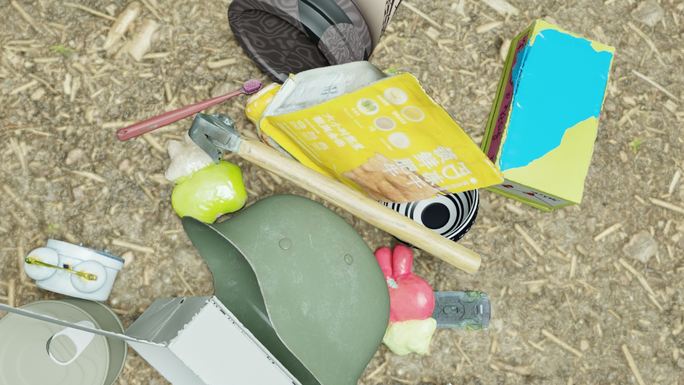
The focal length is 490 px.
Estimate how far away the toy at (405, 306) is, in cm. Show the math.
Edge pixels: (400, 244), (410, 353)
True span ≈ 13.3 cm
Span in pixels = √((410 - 400)² + (353 - 244)²) = 109 px
Distance from the camera = focal length · true span / span in pixels = 490 · 13.3 / 109 = 59.8 cm
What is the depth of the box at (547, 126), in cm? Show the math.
Edge pixels: (569, 31), (519, 202)
True span ≈ 23.3 cm
Span in pixels = √((569 - 519)² + (202 - 31)²) = 178 px
Distance from the camera = focal length · true span / span in pixels = 490 · 23.3 / 178 = 64.1 cm
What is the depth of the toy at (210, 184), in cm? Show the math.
Edge pixels: (187, 133), (187, 216)
True span ≈ 10.0 cm
Span in pixels = 216 - 133 = 83 px
Distance from the camera = focal length · true span / span in pixels = 490 · 10.0 / 83 = 59.0 cm
